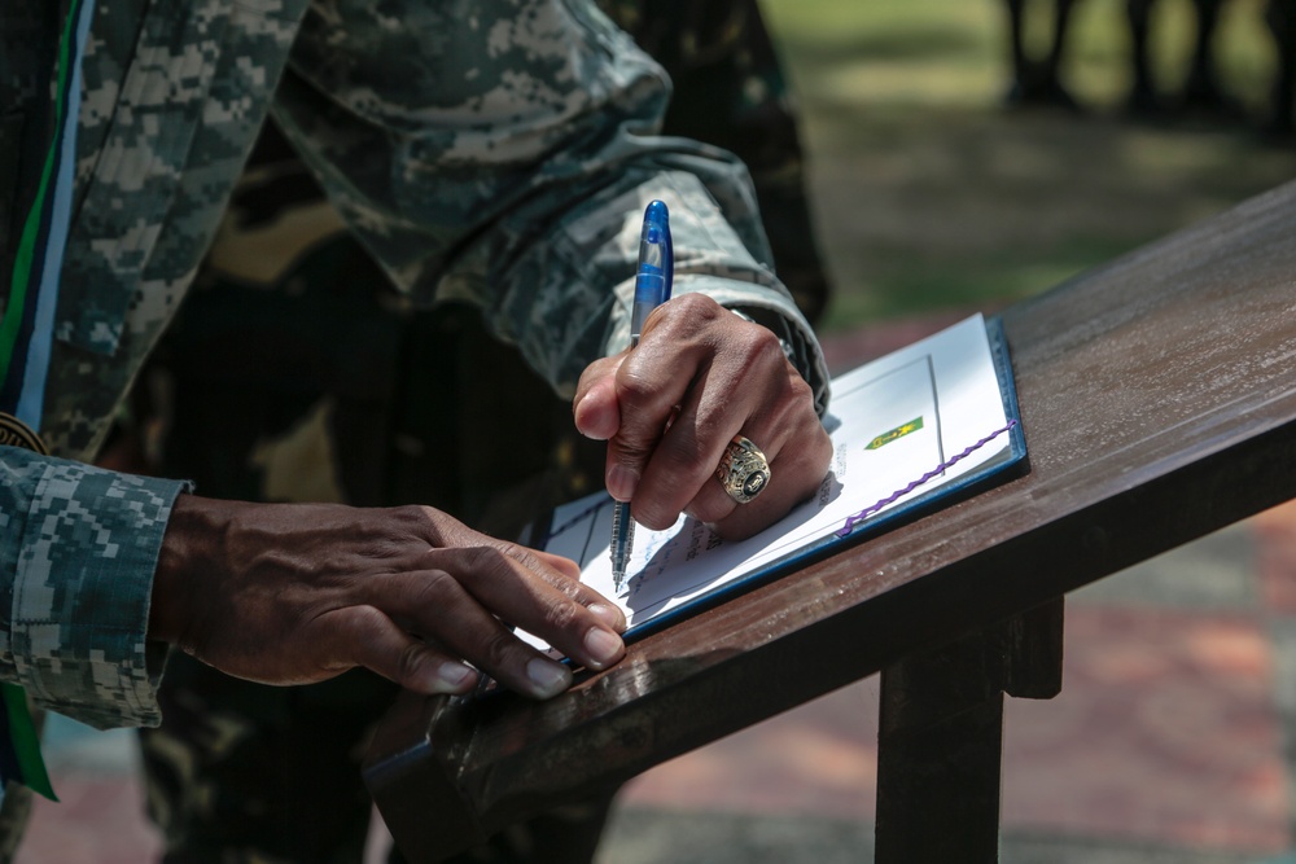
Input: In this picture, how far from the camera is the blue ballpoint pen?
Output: 857 millimeters.
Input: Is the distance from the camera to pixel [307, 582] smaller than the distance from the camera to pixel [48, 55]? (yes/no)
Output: Yes.
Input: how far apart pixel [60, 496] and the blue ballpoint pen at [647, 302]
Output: 215 millimeters.
